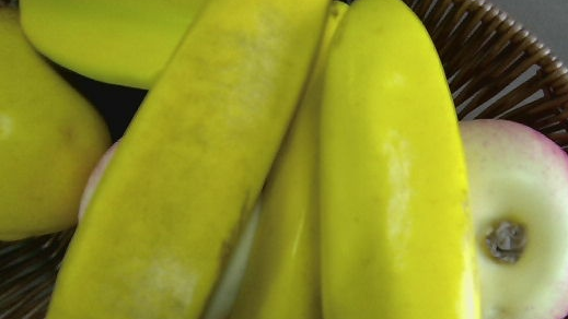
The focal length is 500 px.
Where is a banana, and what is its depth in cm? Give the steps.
Pixel: (176, 193)
Edges: (115, 154), (245, 216)
Apparent size = sqrt((245 - 115)**2 + (216 - 154)**2) = 144 px
Real size ~ 3.6 cm
Distance from the camera = focal length * real size / apparent size = 500 * 3.6 / 144 = 12.5 cm
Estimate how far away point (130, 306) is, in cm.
12.1
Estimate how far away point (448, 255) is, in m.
0.114
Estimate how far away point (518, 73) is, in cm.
19.6
